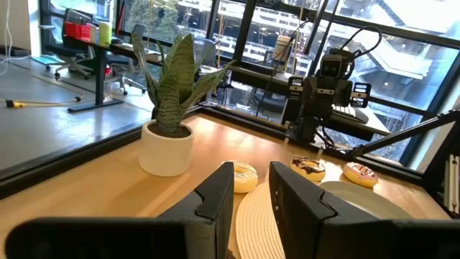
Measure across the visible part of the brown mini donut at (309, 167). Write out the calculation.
Real size: about 7.9 cm
Edges: (292, 160), (324, 176)
Size in pixels = sqrt((324 - 292)^2 + (176 - 160)^2) = 36 px
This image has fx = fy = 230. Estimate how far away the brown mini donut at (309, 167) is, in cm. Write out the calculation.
Depth = focal length * real size / size in pixels = 230 * 7.9 / 36 = 50.5 cm
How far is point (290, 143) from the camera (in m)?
0.745
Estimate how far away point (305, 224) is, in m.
0.071
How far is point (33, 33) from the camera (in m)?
3.337
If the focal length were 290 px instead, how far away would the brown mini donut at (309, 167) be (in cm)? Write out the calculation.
Depth = focal length * real size / size in pixels = 290 * 7.9 / 36 = 63.6 cm
